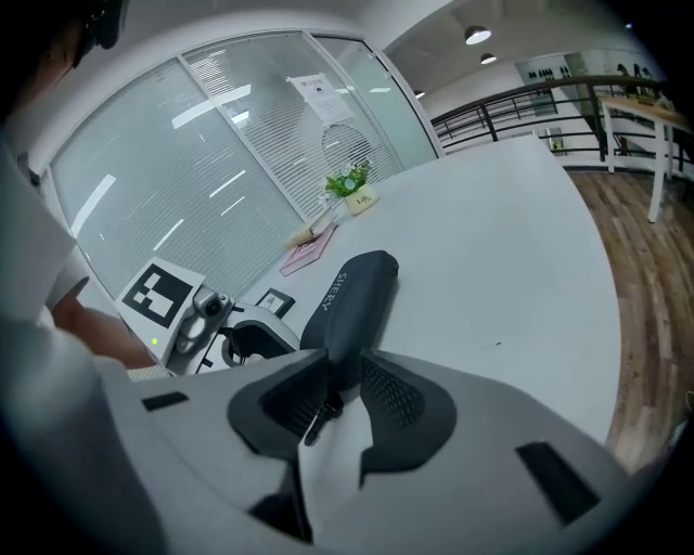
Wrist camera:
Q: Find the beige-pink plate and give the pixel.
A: Beige-pink plate not found
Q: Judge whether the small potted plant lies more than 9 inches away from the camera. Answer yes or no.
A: Yes
